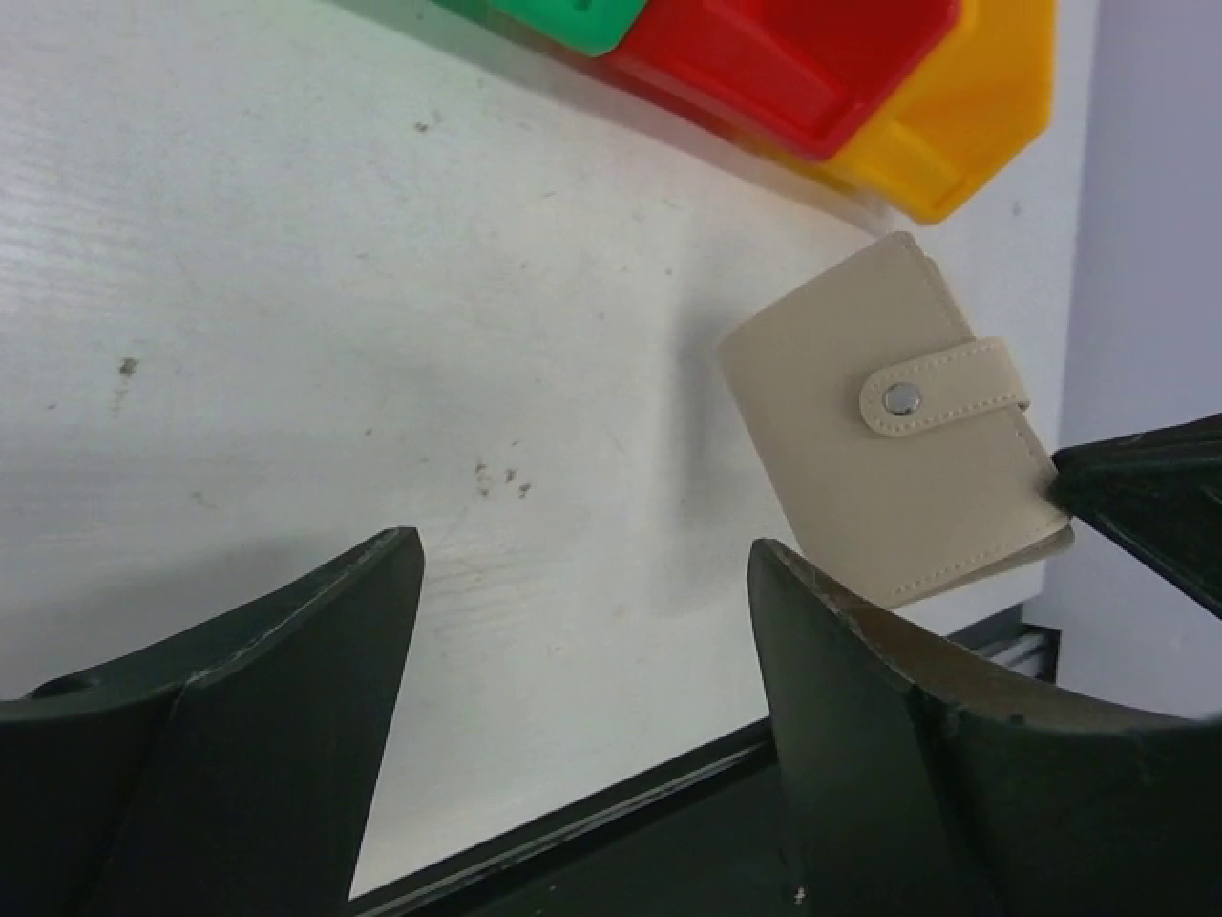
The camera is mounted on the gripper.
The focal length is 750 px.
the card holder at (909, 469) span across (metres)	0.08
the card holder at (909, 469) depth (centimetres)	22
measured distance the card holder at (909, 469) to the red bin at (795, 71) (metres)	0.14
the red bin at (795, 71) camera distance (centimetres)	25
